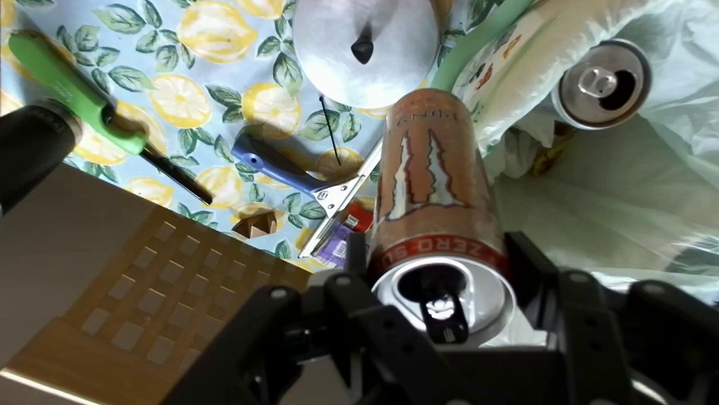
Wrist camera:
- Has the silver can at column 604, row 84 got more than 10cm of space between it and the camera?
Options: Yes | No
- Yes
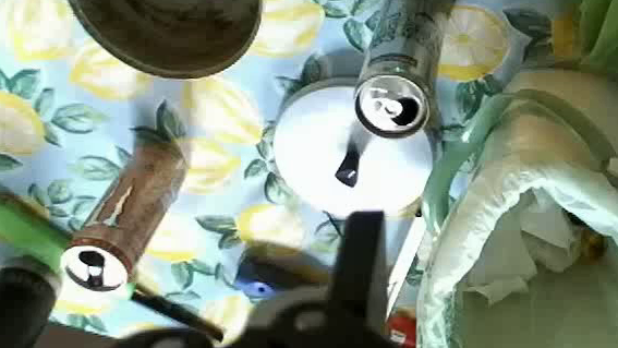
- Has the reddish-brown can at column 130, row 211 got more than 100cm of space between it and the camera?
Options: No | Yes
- No
